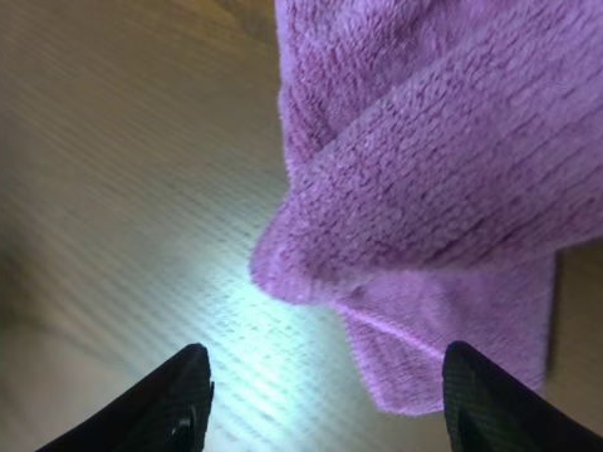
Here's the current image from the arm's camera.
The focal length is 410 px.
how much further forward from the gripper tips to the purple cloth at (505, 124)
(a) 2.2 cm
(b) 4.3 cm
(b)
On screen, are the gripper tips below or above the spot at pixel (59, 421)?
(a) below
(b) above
(b)
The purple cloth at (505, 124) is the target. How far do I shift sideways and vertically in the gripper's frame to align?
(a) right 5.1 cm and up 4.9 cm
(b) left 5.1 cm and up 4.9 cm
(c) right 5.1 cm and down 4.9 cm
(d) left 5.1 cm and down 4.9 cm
(a)
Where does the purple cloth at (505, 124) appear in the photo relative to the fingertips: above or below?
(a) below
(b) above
(b)
